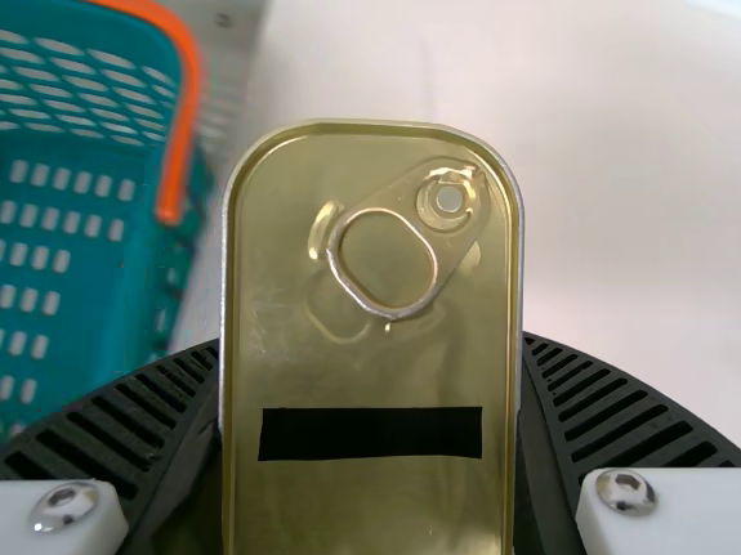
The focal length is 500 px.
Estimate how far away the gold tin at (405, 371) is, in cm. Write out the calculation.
Physical size ≈ 5.5 cm
Opposite edges: (222, 368), (518, 373)
Size in pixels = √((518 - 222)² + (373 - 368)²) = 296 px
Depth = focal length · physical size / size in pixels = 500 · 5.5 / 296 = 9.3 cm
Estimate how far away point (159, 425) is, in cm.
8.6
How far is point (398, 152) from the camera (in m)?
0.10
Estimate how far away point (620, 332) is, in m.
0.34
